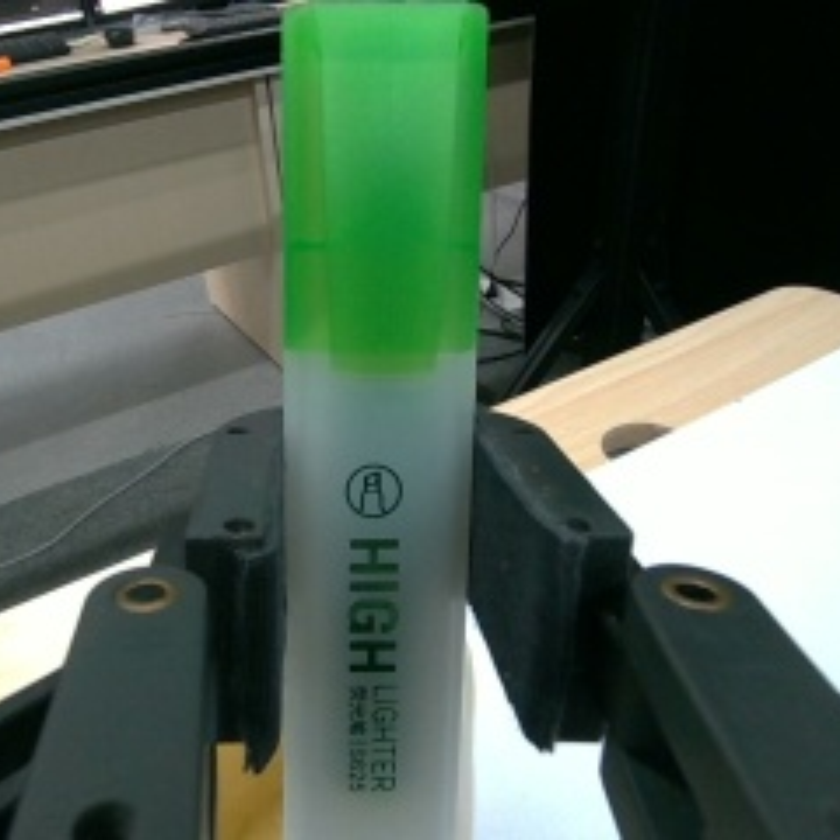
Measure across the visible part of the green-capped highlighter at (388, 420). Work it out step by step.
True size: about 2.1 cm
Opposite edges: (285, 420), (470, 420)
Size in pixels = 470 - 285 = 185 px
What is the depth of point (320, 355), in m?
0.084
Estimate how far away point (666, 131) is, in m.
1.244
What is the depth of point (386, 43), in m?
0.077
